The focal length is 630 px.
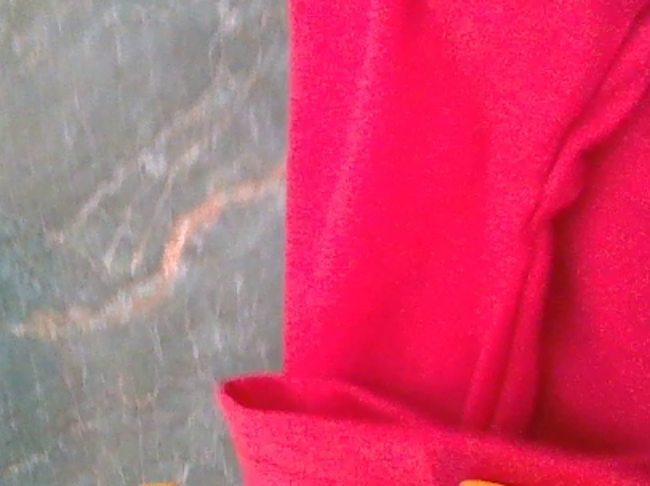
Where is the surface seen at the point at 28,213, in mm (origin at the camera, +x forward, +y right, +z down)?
(231, -110, -11)

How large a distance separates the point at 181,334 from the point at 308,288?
59 mm

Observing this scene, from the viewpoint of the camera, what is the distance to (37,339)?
0.739 feet

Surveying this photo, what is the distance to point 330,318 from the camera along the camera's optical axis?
12.9 cm

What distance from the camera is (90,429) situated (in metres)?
0.20

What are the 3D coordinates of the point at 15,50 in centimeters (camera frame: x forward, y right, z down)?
(23.9, -11.8, -7.3)

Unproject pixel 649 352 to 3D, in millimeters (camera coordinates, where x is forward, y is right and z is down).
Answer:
(96, 50, 17)

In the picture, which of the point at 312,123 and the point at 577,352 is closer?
the point at 577,352

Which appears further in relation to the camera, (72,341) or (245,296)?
(72,341)

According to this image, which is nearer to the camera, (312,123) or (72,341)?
(312,123)

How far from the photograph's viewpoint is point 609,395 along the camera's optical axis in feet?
0.32

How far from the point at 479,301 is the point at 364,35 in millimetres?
61

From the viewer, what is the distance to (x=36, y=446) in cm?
22.4

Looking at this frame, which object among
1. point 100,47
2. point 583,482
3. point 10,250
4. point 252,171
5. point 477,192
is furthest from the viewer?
point 10,250

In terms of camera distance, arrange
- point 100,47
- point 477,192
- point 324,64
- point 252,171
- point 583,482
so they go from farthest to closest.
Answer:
point 100,47
point 252,171
point 324,64
point 477,192
point 583,482

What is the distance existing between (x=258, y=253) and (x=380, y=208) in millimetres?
49

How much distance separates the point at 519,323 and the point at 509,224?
0.02 meters

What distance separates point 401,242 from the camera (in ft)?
0.40

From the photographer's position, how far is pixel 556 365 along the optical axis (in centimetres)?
10.4

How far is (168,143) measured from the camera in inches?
7.23

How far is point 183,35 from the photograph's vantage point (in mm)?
181

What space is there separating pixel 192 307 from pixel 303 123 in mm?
65

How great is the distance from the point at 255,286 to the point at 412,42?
75 mm
